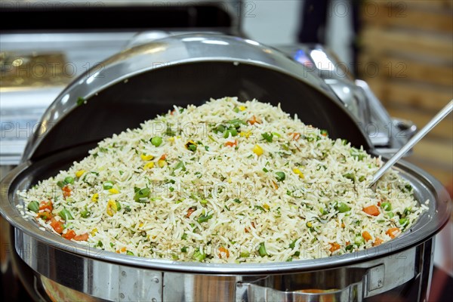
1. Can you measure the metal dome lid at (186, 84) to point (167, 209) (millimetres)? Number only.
238
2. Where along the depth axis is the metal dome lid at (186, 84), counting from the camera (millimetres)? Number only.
1157
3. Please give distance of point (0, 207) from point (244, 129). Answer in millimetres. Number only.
262
